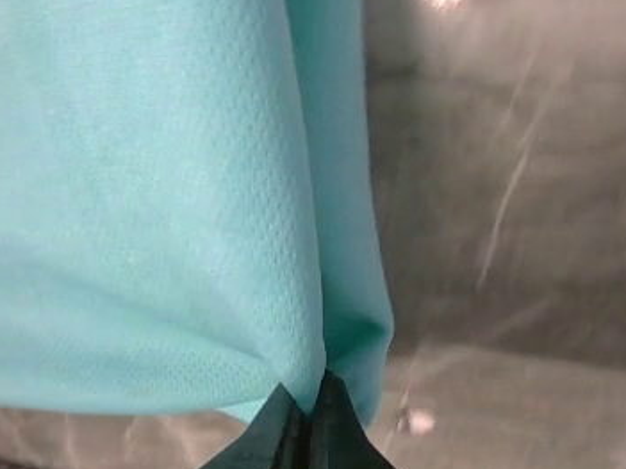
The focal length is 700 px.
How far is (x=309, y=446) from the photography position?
0.338 ft

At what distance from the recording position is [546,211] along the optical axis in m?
0.13

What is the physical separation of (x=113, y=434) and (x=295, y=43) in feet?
0.56

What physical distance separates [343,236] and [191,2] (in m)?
0.04

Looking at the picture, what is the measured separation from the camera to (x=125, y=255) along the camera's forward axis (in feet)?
0.49

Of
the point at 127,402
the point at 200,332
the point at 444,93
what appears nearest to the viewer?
the point at 444,93

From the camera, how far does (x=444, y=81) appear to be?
0.392 ft

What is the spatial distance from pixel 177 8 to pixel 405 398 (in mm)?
104

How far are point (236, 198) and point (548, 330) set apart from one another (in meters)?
0.07

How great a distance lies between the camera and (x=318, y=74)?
0.12 meters

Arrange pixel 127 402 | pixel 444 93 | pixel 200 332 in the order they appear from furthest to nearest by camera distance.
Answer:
1. pixel 127 402
2. pixel 200 332
3. pixel 444 93

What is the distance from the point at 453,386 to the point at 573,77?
7.8 cm

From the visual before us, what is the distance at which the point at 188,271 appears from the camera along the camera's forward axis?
14.1cm

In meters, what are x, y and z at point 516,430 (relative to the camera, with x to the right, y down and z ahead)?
(0.048, 0.047, 0.161)

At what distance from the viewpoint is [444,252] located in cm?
14.0

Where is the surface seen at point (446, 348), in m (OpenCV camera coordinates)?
(0.030, 0.026, 0.154)

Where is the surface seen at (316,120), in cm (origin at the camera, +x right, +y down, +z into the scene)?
(0.1, -1.9, 11.9)

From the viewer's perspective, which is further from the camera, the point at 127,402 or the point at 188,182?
the point at 127,402

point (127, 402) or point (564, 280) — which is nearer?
point (564, 280)

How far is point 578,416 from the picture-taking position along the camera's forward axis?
0.15 meters

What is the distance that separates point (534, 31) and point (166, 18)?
0.186ft

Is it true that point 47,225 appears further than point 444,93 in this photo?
Yes

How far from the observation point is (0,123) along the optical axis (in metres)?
0.15
